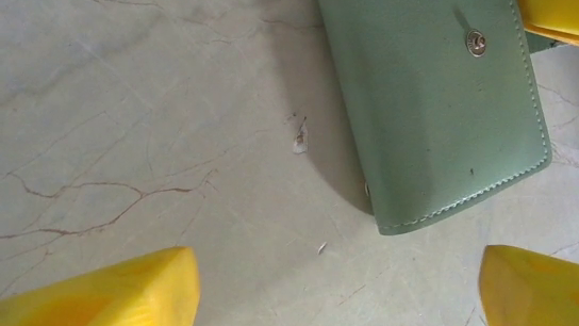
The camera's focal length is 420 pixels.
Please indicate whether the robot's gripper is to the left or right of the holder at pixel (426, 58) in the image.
left
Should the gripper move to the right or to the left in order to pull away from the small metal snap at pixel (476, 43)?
left
